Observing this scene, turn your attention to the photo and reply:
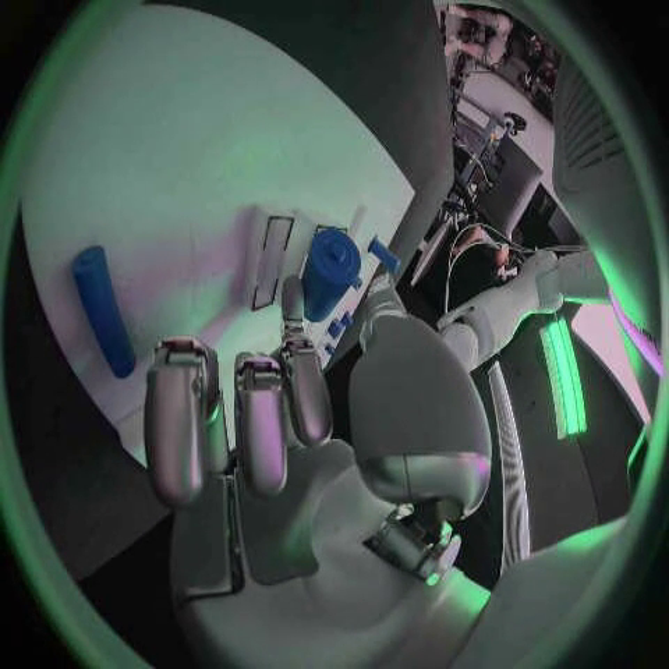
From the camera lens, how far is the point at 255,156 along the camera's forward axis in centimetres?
6.9

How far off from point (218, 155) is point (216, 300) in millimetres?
66

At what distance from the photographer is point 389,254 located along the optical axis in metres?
0.218

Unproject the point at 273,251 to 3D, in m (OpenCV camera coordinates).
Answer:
(-0.034, -0.041, 0.109)

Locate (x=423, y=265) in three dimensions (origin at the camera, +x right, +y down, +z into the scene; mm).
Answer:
(914, -538, 1660)

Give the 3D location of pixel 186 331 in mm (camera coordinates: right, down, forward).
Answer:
(-85, -2, 93)

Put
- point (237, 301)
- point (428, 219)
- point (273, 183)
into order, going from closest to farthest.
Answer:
point (273, 183), point (237, 301), point (428, 219)

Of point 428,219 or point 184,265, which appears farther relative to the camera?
point 428,219

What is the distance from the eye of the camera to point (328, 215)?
13.8cm

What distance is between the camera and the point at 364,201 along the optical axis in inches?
6.54

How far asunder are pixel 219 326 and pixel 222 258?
42 millimetres

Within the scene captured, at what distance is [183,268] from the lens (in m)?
0.073

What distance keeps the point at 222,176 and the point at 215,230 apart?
2.2cm

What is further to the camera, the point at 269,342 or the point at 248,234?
the point at 269,342

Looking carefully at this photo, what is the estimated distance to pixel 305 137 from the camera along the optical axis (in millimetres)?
81

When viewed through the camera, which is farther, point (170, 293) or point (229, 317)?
point (229, 317)

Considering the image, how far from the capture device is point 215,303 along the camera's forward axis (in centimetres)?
10.2

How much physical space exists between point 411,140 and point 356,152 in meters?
0.109

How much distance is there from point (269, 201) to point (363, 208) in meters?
0.113

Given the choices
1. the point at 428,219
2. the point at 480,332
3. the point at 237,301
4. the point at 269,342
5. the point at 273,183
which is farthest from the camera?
the point at 428,219

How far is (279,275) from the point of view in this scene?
12.5 cm

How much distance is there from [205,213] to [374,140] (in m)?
0.134

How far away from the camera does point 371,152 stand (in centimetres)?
12.8
